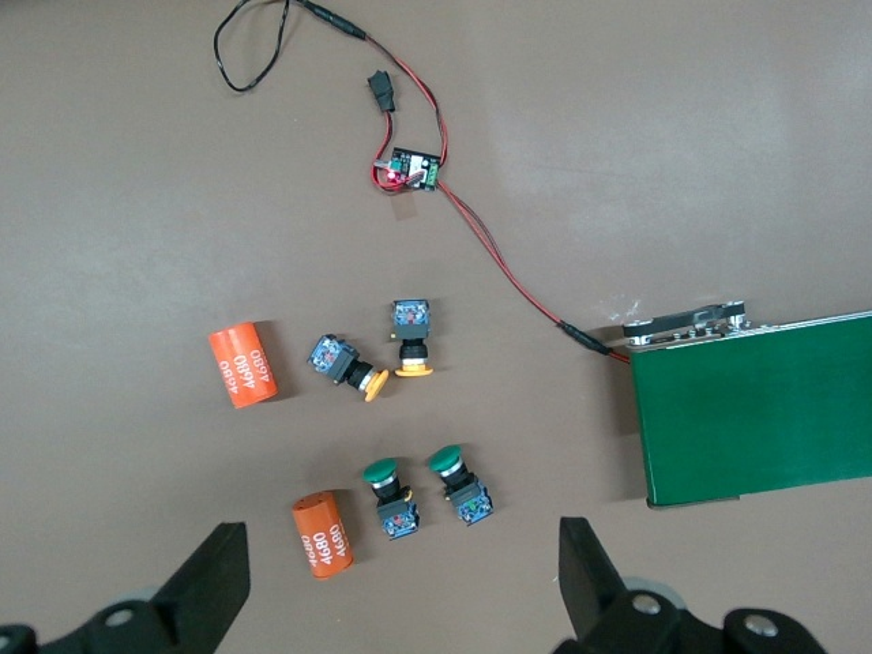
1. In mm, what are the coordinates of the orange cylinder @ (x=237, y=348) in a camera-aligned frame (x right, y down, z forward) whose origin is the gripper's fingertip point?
(-193, -47, 364)
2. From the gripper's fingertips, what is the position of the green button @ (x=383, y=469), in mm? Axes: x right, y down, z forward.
(-49, 80, 387)
